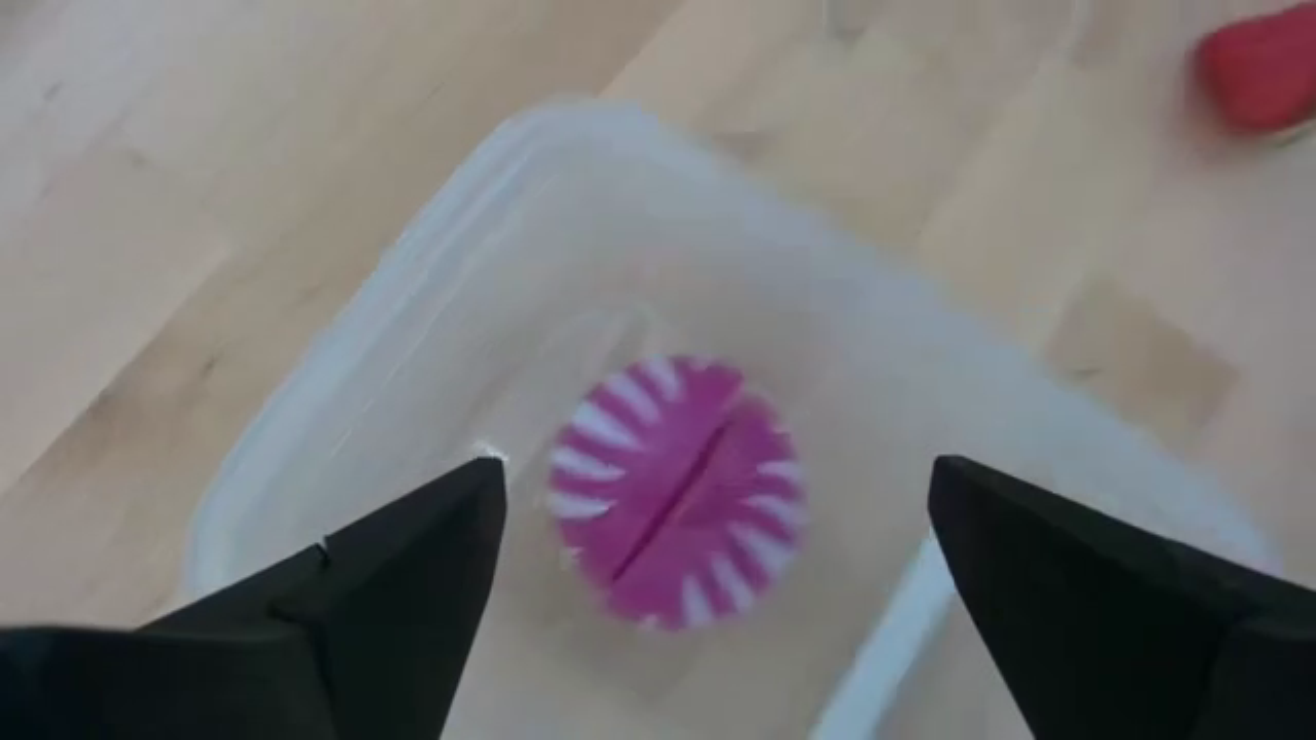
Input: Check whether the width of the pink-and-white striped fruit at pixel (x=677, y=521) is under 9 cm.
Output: Yep.
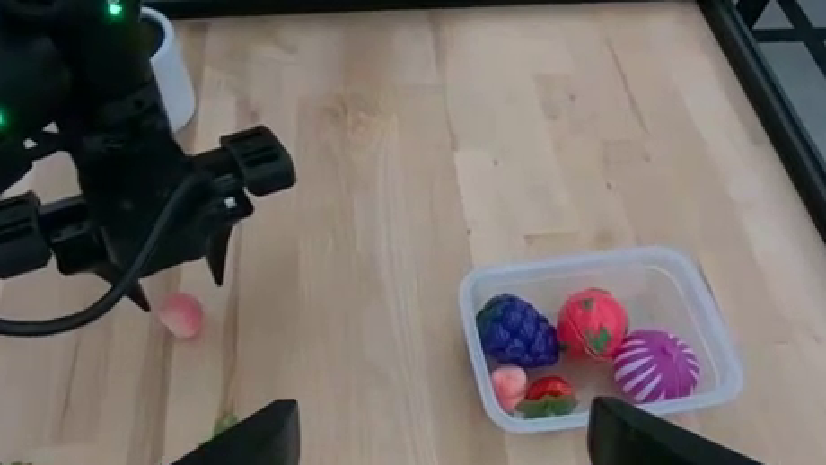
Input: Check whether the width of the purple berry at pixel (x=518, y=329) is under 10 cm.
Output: Yep.
